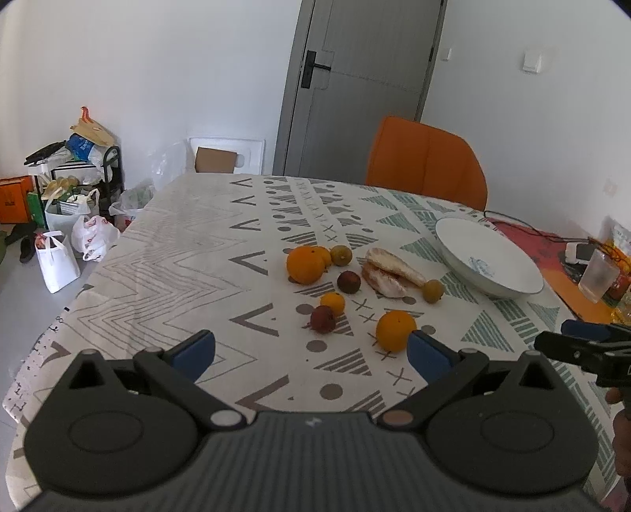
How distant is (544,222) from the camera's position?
841 millimetres

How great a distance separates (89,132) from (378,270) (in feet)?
5.89

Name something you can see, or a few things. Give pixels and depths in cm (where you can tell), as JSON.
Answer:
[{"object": "plastic cup", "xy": [598, 276]}, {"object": "orange chair", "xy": [428, 162], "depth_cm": 88.1}, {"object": "patterned tablecloth", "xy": [178, 252], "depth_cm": 31.6}, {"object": "grey door", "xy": [355, 87], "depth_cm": 149.7}, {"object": "empty white bowl", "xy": [489, 256], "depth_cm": 44.2}]

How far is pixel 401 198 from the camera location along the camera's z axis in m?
0.60

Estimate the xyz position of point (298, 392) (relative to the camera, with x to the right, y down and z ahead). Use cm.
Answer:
(-1.1, 9.8, 20.7)

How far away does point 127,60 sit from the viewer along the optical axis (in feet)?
3.70

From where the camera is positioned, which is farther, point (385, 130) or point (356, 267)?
point (385, 130)

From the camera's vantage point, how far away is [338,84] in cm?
147.8

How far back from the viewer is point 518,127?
91.2 centimetres

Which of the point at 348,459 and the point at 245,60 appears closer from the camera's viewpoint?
the point at 348,459

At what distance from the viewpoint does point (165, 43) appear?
1140 millimetres

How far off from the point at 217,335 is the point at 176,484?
0.21m

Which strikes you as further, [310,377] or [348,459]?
[310,377]

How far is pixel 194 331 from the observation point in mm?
235

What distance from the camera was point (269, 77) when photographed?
4.591 ft

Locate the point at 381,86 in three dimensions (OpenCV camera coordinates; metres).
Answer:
(0.418, -1.074, 1.509)

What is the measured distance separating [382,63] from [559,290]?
1599 millimetres

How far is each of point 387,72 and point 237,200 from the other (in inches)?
61.48
